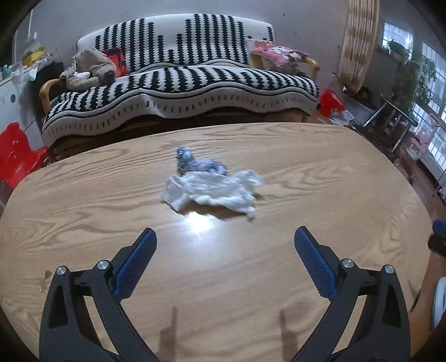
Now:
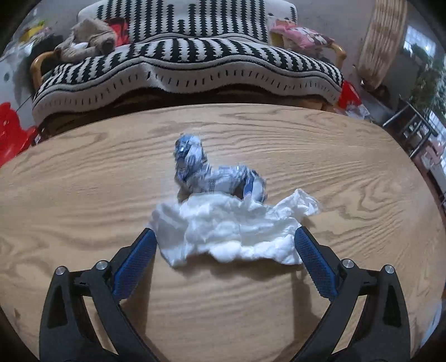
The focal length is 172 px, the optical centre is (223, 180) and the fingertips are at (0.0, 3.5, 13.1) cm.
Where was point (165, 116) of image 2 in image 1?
[166, 138]
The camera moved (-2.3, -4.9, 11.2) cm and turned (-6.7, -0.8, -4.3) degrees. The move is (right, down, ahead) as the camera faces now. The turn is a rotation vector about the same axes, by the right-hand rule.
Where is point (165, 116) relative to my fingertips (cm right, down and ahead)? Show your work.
Same point in image 1: (166, 138)
Lens distortion: small
With the camera's turn undone = (166, 138) rotated by (6.7, 0.8, 4.3) degrees = (171, 112)
Shift in x = 171 - 165 = 6 px, too small to triangulate
Depth ~ 21.2 cm
Right of the camera ~ -7.9 cm
Down from the camera ~ -8.7 cm
From the fingertips = (right, down, depth) - fingertips = (-7.9, -8.7, 21.2) - (0.0, 3.5, 13.1) = (-7.9, -12.2, 8.1) cm
Between the fingers? no
